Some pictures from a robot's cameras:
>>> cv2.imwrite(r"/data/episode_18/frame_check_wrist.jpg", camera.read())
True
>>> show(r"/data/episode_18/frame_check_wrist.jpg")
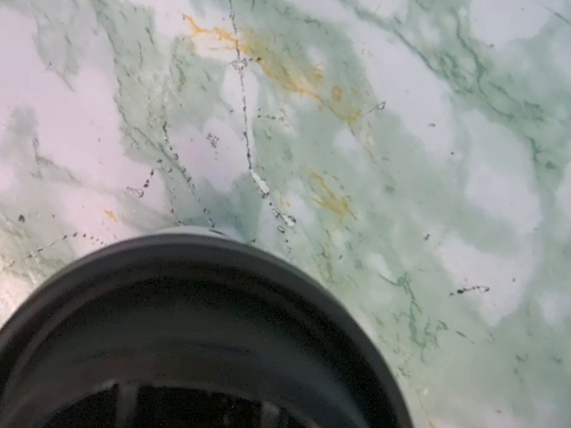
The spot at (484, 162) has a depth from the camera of 22.3 centimeters.
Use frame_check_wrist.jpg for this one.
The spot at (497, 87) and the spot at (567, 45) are 2.9 centimeters apart.
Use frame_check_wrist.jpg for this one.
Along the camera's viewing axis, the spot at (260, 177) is 20.5 centimeters out.
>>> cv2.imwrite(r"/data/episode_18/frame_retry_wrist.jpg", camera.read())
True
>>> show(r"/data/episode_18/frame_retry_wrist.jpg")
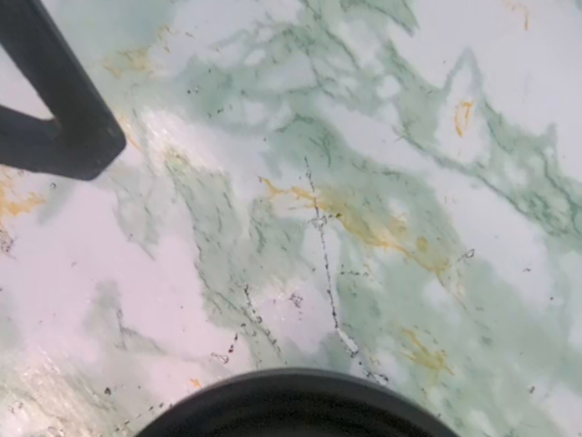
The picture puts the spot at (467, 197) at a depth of 21.7 centimeters.
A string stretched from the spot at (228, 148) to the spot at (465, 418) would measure 12.8 centimeters.
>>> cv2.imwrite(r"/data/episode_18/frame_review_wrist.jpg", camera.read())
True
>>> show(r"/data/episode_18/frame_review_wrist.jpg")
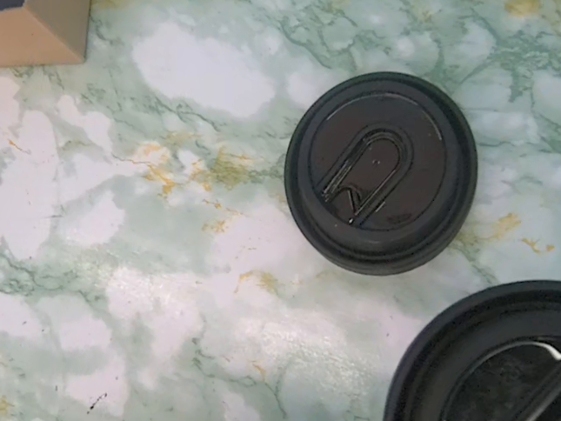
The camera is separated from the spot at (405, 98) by 27.4 centimeters.
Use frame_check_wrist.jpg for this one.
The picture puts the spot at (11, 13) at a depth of 17.7 centimeters.
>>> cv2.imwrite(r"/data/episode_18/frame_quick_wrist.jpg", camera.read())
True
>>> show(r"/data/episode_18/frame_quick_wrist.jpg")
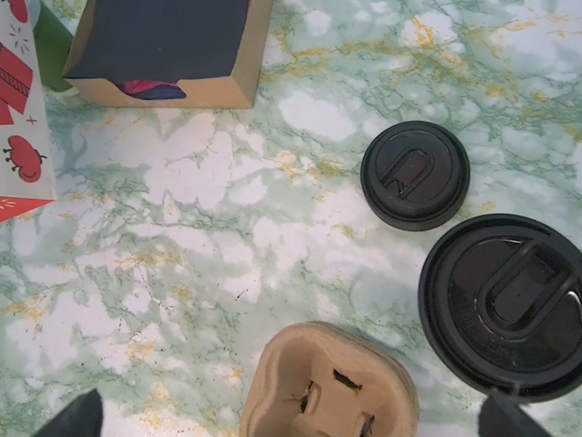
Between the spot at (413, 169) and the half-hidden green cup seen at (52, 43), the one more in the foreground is the spot at (413, 169).
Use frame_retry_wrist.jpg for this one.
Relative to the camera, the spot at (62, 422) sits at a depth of 19.9 centimeters.
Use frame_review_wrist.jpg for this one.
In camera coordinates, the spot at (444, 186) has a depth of 26.3 centimeters.
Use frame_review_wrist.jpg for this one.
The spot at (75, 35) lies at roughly 32.5 centimeters from the camera.
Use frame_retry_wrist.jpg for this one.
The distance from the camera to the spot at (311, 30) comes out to 22.8 centimeters.
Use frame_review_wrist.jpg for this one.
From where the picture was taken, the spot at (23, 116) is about 33.4 centimeters away.
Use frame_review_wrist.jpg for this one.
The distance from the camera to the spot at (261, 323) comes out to 29.1 centimeters.
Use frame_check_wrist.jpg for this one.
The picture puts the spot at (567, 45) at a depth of 22.4 centimeters.
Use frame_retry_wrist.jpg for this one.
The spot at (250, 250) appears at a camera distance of 21.3 centimeters.
